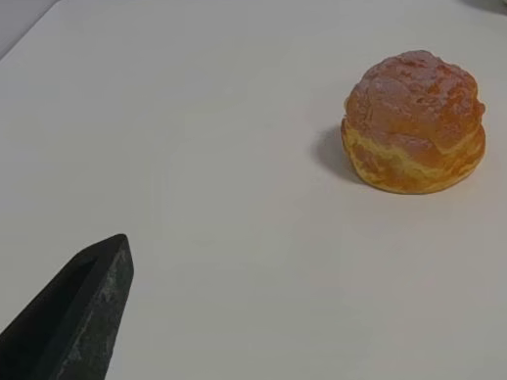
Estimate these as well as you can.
Q: If this image were projected onto a see-through screen, is the orange-brown bun on the right or left for viewers behind the screen?
A: left
Q: Would a gripper nudging the orange-brown bun straight to the image's vertical midline push it left or right?
A: left
